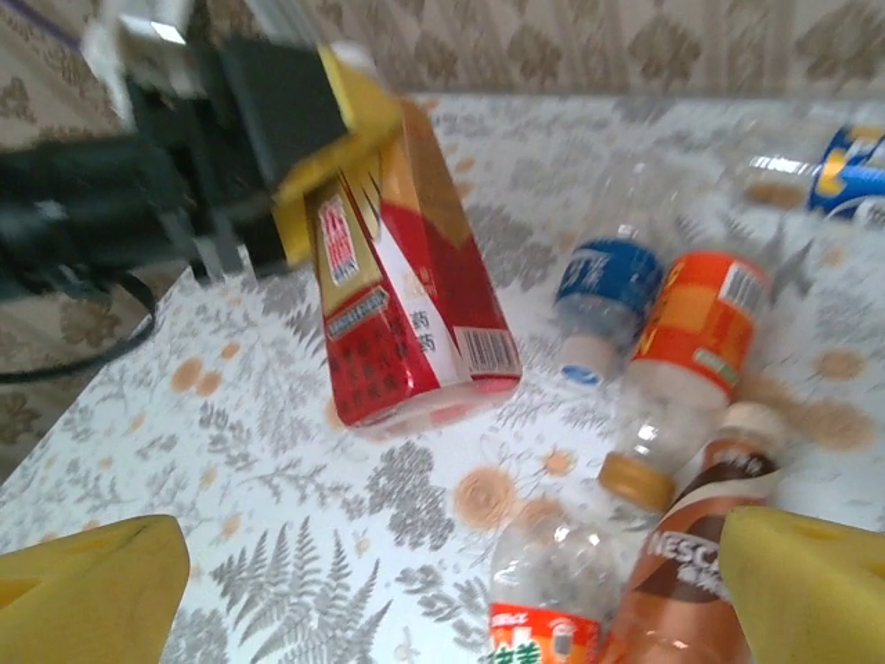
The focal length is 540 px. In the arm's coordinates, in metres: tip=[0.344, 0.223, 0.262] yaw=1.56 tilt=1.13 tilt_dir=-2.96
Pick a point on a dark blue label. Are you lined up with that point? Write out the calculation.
Dark blue label: at (849, 176)
Going straight down, the gripper lands at: (623, 656)
Offset right in the image ≈ 0.183 m
Offset up in the image ≈ 0.236 m
Image right, in the arm's axes = (cos(yaw), sin(yaw)) = (cos(1.56), sin(1.56)) = (0.011, 1.000)
Image up, in the arm's axes = (-sin(yaw), cos(yaw)) = (-1.000, 0.011)
Move = offset right × image right + offset up × image up = 0.183 × (0.011, 1.000) + 0.236 × (-1.000, 0.011) = (-0.234, 0.186) m
New position = tip + move = (0.344, 0.223) + (-0.234, 0.186) = (0.110, 0.409) m
Length of the move = √((-0.234)² + 0.186²) = 0.299 m
Lined up (within 0.02 m)? 0.299 ≥ 0.02, so no
